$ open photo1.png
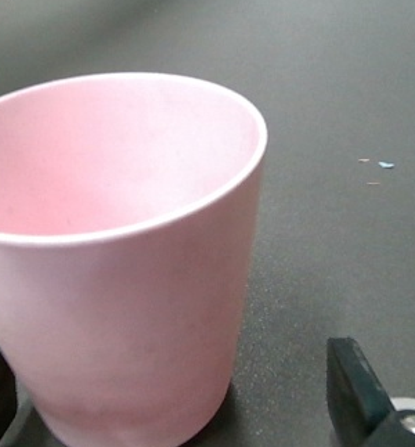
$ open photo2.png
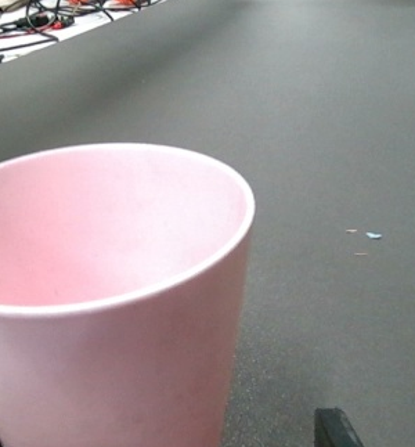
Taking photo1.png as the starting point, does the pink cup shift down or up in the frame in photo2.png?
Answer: Down.
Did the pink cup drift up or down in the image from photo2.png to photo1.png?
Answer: Up.
